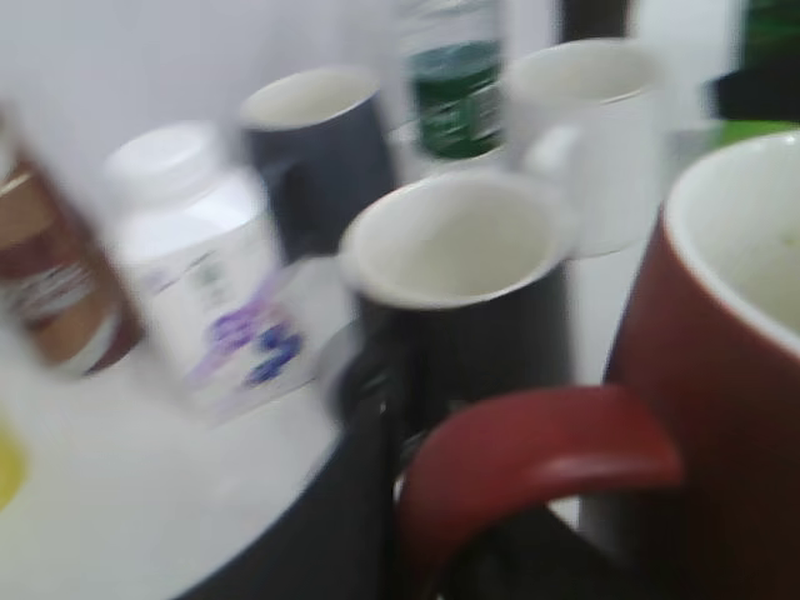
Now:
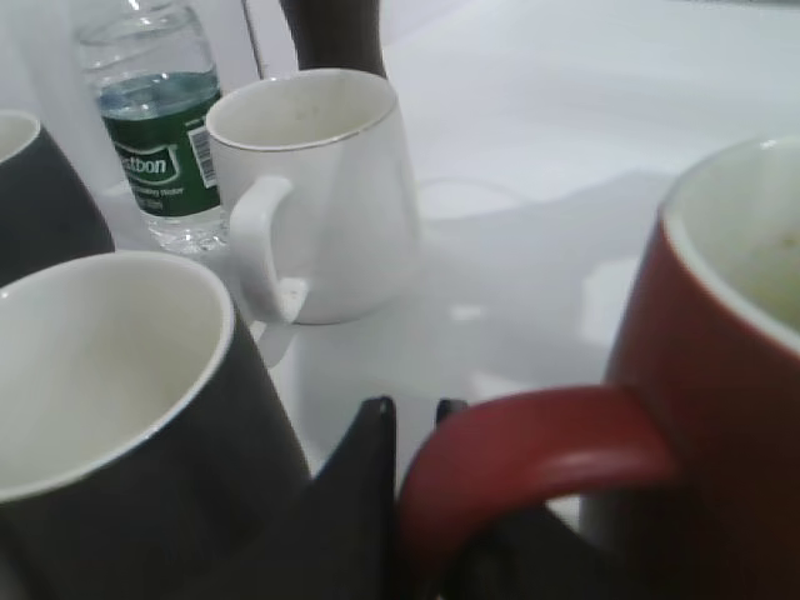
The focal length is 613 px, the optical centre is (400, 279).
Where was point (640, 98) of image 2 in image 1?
out of view
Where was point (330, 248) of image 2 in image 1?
[597, 190]
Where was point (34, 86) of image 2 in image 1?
[339, 52]
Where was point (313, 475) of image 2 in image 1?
[578, 363]
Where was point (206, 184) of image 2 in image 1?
[481, 134]
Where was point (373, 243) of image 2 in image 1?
[632, 189]
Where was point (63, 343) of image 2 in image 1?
[427, 237]
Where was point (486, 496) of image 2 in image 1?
on the gripper
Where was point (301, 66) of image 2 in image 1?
[560, 36]
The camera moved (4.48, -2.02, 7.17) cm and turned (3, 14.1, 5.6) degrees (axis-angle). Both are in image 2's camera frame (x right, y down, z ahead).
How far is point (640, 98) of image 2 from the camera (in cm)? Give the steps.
Match in image 1: out of view, so can't triangulate
Depth ≈ 43.8 cm
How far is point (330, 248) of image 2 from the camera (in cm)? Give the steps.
Match in image 1: (597, 190)
Lens distortion: small
Without the rotation = (597, 190) rotated by (-3, -14.1, -5.6) degrees = (432, 215)
Parallax in x = 432 - 330 = 102 px
Pixels from centre = 432 - 400 = 32 px
Depth = (focal length × move right - pixels from centre × move ahead) / parallax = (613 × 4.48 - 32 × 7.17) / 102 = (2746.24 - 229.44) / 102 = 2516.8 / 102 = 24.7 cm
